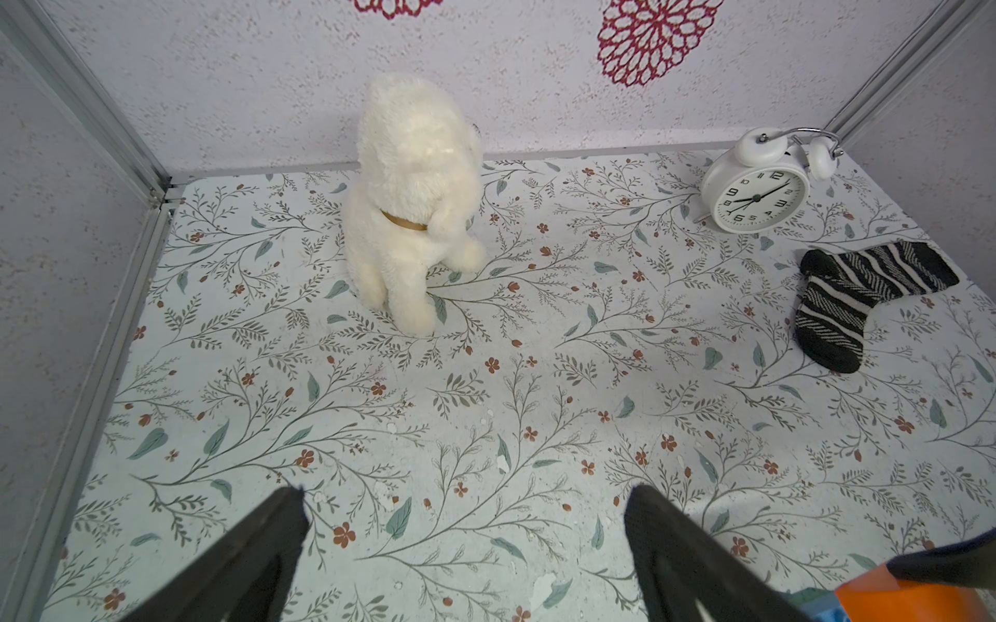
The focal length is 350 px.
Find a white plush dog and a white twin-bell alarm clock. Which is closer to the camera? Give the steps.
White plush dog: at (415, 205), depth ≈ 28.6 cm
White twin-bell alarm clock: at (755, 195), depth ≈ 44.6 cm
Depths: 28.6 < 44.6
Answer: white plush dog
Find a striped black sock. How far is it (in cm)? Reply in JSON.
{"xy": [863, 290], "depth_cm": 46.5}
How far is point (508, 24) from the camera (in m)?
0.438
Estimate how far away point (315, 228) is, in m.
0.468
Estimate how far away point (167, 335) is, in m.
0.383
